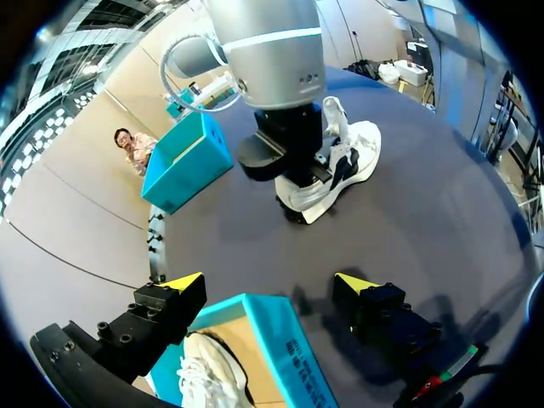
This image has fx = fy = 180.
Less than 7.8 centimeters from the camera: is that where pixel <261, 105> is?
no
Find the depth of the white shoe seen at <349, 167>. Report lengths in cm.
30.7 centimeters
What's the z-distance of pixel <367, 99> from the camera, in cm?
44.7 centimeters
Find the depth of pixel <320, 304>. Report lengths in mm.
274 millimeters
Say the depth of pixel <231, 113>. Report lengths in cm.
76.4 centimeters
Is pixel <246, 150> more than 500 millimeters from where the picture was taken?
no
